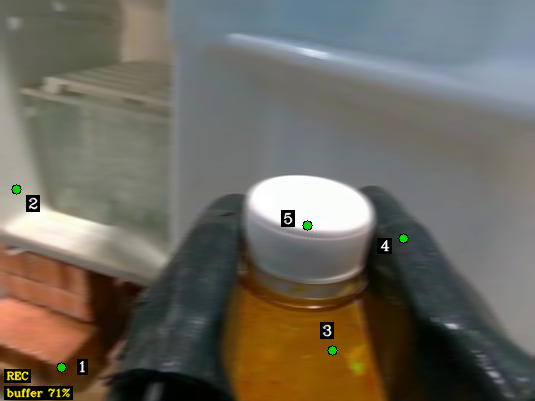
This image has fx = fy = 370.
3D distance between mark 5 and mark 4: 0.018 meters
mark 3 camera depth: 0.082 meters
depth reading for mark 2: 0.624 meters
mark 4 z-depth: 0.070 meters
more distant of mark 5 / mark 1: mark 1
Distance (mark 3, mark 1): 0.701 meters
